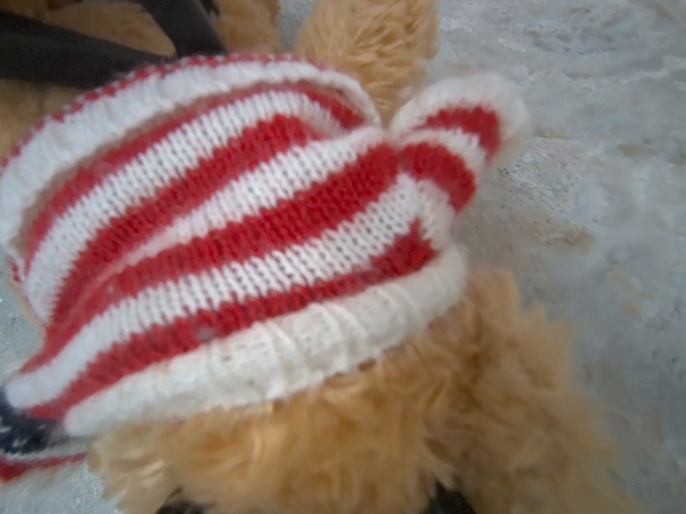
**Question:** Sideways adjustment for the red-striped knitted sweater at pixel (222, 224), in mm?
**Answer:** left 15 mm

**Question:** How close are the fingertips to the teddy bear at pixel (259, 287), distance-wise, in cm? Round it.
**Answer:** 6 cm

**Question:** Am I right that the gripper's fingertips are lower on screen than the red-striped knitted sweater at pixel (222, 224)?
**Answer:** yes

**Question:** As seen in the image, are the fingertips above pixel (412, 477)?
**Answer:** yes

